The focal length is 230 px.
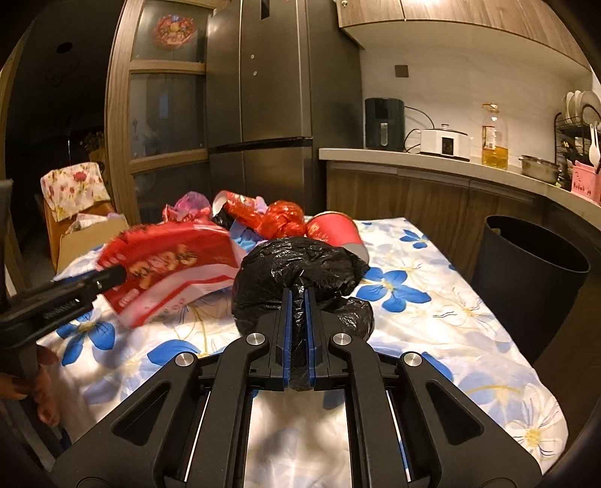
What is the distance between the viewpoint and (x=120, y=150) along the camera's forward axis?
0.855 metres

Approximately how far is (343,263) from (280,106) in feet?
3.010

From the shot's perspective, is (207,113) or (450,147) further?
(207,113)

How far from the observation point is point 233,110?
100.7 cm

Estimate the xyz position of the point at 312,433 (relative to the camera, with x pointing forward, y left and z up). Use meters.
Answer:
(0.111, -0.010, -0.129)

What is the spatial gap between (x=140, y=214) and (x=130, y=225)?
8.8cm

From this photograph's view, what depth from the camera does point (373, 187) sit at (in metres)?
0.886

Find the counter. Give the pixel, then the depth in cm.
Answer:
(432,160), 69.2 cm

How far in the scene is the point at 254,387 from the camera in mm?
63

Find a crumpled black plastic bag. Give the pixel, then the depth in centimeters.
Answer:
[301,267], 13.3 centimeters

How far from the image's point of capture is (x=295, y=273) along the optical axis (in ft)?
0.427

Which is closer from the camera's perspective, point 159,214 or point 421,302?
point 421,302

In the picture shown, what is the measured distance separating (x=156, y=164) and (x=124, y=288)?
1188 millimetres

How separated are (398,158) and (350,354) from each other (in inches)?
33.96

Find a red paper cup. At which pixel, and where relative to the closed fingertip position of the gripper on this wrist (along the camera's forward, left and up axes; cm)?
(334, 229), offset (14.8, -4.4, 4.8)

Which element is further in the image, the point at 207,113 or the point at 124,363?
the point at 207,113

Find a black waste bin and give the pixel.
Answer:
[526,270]

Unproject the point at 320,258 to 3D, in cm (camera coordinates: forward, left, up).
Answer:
(14.3, -1.5, -1.2)

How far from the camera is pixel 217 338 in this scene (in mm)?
191

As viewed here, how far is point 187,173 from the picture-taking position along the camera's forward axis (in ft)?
4.111

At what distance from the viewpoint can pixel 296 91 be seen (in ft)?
2.576
